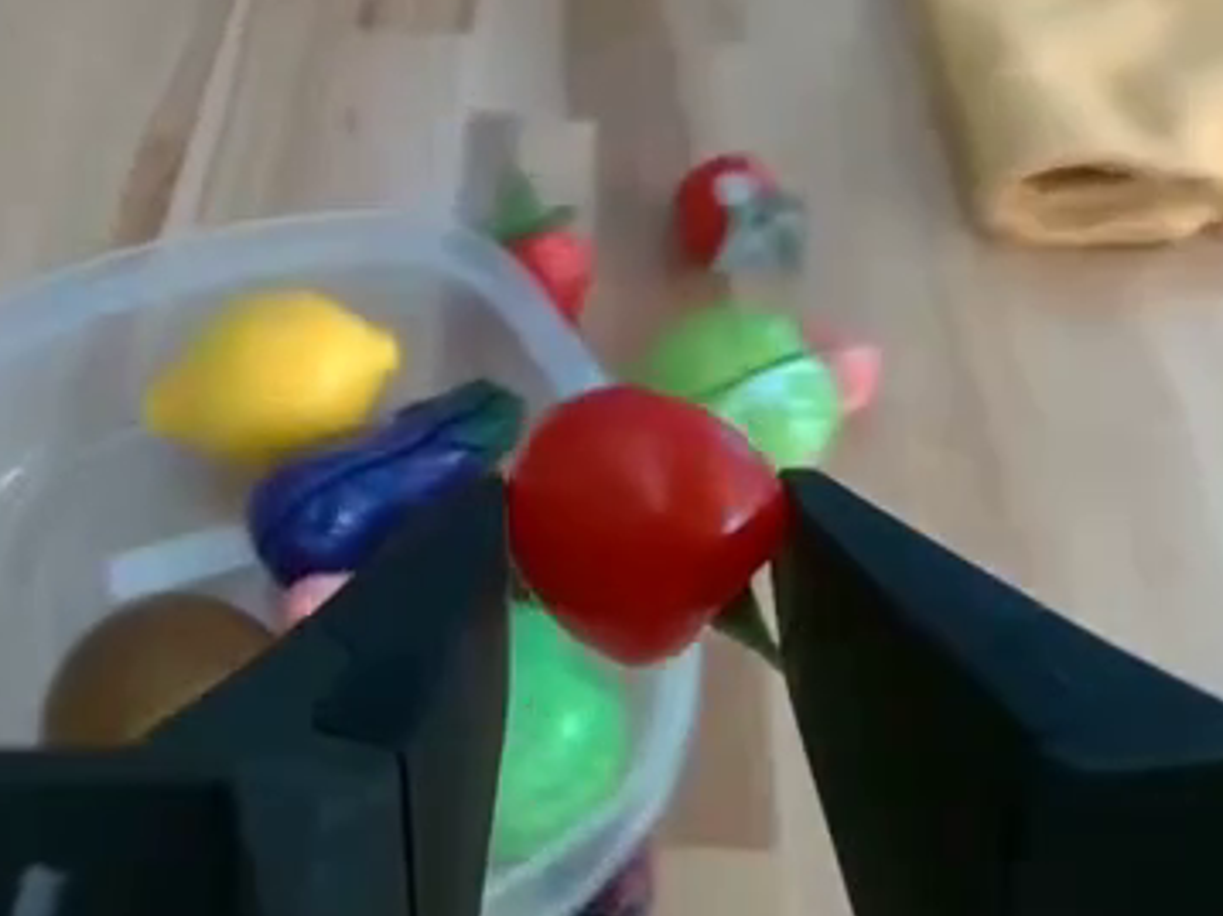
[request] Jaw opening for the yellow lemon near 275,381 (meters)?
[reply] 0.044 meters
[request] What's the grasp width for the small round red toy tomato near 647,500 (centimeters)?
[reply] 2.4 centimeters
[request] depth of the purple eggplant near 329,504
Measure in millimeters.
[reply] 237 millimeters
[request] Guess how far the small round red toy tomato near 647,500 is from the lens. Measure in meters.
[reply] 0.097 meters
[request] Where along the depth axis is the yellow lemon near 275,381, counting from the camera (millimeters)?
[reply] 259 millimeters
